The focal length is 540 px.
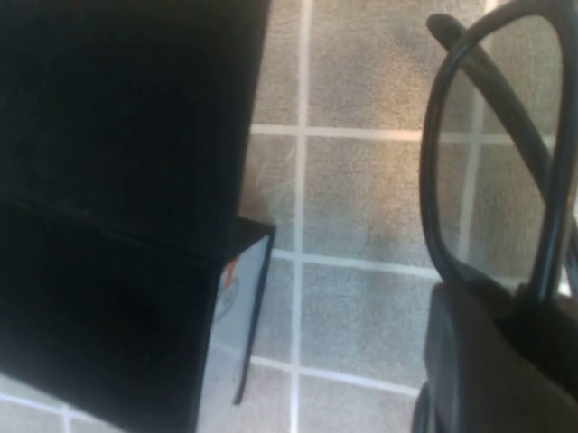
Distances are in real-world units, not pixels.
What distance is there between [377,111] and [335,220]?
34mm

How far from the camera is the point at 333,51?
15.3 cm

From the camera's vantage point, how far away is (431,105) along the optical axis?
0.15 meters

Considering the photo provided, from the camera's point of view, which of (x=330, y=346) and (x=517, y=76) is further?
(x=330, y=346)

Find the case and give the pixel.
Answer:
(118, 180)

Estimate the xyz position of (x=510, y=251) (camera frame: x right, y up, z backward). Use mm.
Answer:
(63, -8, -150)

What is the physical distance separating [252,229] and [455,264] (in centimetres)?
6.0

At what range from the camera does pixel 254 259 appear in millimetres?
159

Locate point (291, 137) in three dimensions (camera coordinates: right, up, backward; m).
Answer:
(0.003, 0.026, -0.163)

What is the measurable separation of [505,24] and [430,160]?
3.8 cm

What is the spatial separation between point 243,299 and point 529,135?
0.09m

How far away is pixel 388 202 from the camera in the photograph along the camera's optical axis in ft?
0.52

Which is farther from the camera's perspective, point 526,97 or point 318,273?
point 318,273

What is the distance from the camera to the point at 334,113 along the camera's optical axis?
157mm

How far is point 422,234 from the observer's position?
157 millimetres

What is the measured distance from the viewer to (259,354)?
184 millimetres

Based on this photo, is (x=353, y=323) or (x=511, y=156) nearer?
(x=511, y=156)

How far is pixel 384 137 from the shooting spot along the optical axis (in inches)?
6.06
